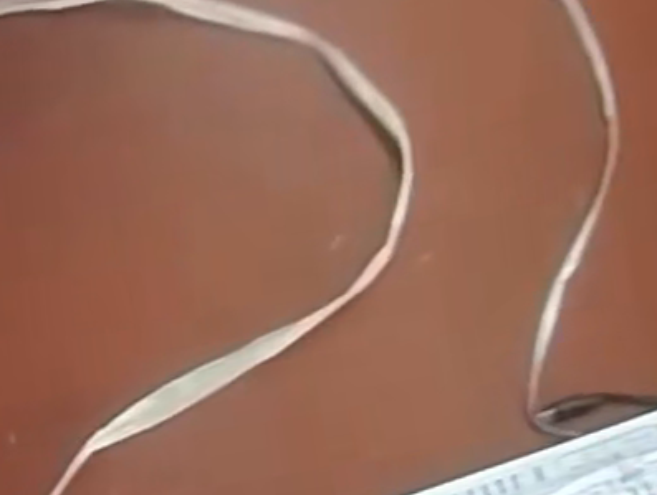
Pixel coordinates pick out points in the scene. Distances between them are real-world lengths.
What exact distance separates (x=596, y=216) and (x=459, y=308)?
0.267ft

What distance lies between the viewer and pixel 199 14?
0.557 m

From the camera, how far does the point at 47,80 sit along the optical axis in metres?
0.543

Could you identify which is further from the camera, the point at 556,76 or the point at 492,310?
the point at 556,76

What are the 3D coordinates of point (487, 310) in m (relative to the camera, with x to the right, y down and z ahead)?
(0.074, 0.030, 0.524)

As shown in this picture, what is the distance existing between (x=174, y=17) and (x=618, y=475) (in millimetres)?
306

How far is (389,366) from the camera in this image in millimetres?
520

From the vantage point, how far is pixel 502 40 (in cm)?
61.4

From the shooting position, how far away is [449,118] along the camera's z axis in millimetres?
591

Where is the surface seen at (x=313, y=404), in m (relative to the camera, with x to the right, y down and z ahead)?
(-0.007, 0.074, 0.513)

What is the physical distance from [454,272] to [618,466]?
114 millimetres

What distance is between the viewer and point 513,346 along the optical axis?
52.2 centimetres

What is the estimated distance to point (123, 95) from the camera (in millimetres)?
543

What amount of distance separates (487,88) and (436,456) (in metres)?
0.206

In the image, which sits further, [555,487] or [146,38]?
[146,38]

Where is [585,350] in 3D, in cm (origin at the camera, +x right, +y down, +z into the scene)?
(11.9, 4.8, 52.5)

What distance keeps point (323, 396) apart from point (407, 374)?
0.134ft

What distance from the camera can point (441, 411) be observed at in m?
0.514

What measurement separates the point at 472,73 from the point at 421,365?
0.584 feet

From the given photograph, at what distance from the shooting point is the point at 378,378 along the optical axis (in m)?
0.518

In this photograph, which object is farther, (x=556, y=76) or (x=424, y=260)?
(x=556, y=76)
